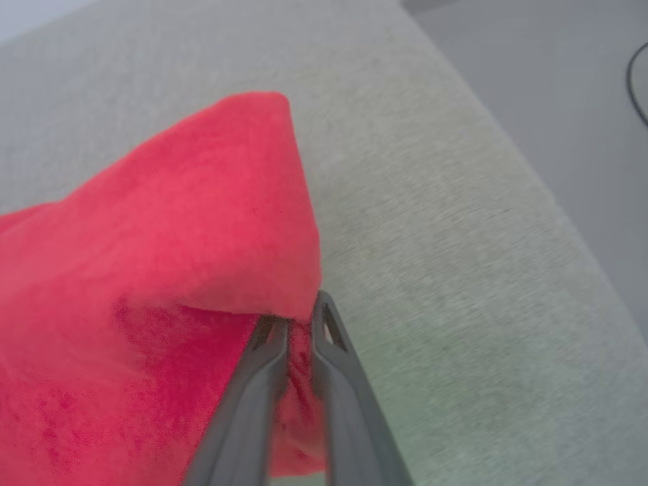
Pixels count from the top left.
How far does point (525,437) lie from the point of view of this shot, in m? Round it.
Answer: 0.15 m
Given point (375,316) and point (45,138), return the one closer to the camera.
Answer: point (375,316)
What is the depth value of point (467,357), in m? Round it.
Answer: 0.16 m
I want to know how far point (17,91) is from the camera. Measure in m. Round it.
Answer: 0.22 m
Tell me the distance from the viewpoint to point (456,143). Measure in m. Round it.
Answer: 0.19 m
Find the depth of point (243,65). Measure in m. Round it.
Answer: 0.22 m
